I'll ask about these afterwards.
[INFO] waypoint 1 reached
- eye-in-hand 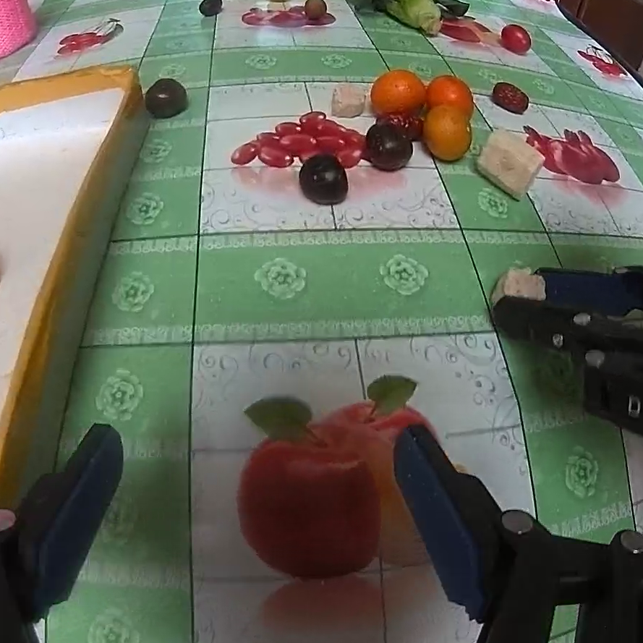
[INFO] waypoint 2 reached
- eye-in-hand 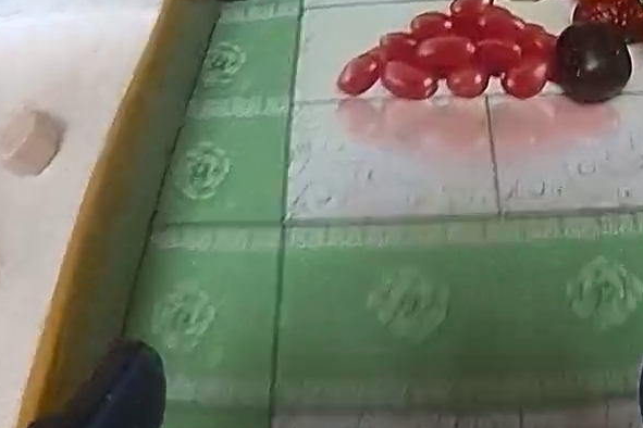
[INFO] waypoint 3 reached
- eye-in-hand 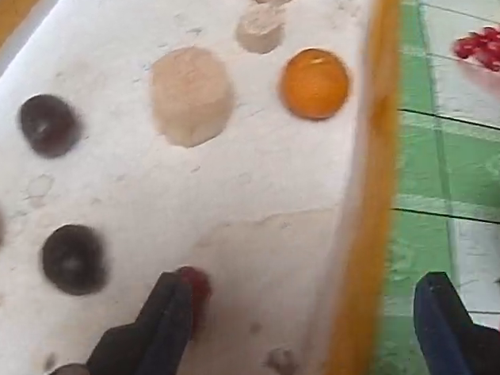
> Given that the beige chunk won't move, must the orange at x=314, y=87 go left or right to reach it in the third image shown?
left
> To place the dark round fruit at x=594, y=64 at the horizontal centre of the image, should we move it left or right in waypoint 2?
left
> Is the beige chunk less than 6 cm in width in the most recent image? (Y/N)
Y.
